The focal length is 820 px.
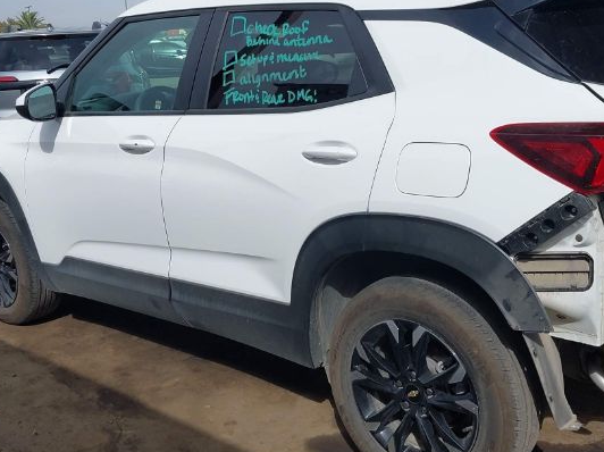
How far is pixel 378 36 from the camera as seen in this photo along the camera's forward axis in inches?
117

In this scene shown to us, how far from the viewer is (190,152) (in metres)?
3.50

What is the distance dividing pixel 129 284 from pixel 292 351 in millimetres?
1044

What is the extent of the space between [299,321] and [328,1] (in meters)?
1.27

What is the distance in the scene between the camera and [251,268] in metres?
3.39

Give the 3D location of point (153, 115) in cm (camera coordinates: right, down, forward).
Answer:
(-68, -51, 376)

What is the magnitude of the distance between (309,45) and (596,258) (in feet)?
4.64

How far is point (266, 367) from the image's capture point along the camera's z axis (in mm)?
4294

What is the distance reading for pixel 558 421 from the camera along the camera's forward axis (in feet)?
8.87

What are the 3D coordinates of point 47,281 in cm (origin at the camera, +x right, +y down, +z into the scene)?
(-140, 30, 461)

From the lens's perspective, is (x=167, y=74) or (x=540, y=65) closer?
(x=540, y=65)

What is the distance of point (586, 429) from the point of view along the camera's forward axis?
3.41m

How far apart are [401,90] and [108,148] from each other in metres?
1.66

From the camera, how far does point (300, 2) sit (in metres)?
3.26

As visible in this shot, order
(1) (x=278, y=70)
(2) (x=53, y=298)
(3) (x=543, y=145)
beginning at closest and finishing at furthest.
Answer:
1. (3) (x=543, y=145)
2. (1) (x=278, y=70)
3. (2) (x=53, y=298)

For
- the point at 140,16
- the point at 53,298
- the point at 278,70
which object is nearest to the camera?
the point at 278,70

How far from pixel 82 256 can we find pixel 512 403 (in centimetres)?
244

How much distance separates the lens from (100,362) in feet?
14.7

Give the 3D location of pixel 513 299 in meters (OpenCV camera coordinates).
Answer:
(0.67, 0.23, 2.57)

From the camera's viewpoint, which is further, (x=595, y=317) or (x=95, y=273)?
(x=95, y=273)

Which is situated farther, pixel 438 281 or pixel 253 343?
pixel 253 343

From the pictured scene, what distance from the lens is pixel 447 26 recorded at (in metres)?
2.79

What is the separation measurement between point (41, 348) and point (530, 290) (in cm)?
315
